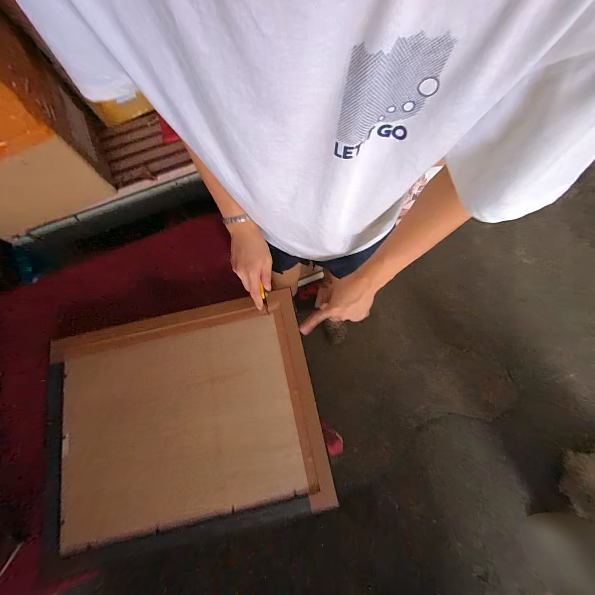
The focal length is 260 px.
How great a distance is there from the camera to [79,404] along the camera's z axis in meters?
0.53

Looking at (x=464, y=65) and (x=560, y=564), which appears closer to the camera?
(x=464, y=65)

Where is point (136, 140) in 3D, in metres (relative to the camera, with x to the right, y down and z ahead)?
(-0.433, -0.420, 0.707)

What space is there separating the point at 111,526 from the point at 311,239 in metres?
0.61

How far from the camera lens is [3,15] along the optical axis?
1.590 ft

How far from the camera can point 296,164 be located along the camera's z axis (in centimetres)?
27.8

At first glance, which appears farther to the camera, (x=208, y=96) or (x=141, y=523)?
(x=141, y=523)

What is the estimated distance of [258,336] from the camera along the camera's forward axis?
556 mm

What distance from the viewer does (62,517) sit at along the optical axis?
47.5 centimetres

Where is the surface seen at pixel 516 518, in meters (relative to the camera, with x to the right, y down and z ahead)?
(0.956, 0.965, 1.151)

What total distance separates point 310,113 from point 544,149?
0.579 ft

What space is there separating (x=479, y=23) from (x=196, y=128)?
10.35 inches

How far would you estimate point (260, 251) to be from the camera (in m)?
0.50

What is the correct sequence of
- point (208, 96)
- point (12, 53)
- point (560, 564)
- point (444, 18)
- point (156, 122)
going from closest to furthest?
point (444, 18) → point (208, 96) → point (12, 53) → point (156, 122) → point (560, 564)

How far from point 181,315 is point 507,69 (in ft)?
1.94

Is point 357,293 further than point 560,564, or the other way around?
point 560,564

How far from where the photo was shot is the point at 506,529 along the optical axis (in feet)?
3.68

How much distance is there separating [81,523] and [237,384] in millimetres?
354

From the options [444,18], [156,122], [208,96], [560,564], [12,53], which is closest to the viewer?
[444,18]

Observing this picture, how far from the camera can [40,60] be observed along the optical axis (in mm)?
549

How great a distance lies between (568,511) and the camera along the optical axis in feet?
3.48

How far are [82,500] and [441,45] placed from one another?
781 millimetres

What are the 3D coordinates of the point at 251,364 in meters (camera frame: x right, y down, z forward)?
(-0.094, 0.138, 0.544)
